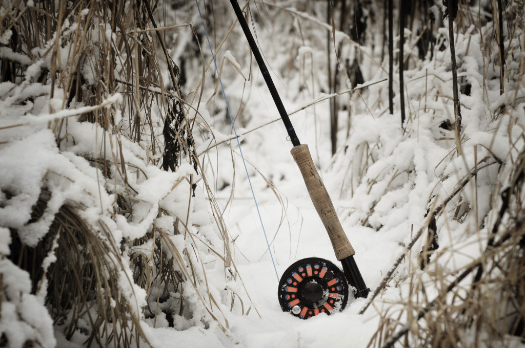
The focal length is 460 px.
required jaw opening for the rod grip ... 1.0 inches
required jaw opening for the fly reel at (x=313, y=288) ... 3.9 inches
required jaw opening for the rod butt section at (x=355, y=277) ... 0.8 inches
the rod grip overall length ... 6.8 inches
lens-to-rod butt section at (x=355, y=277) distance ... 25.2 inches
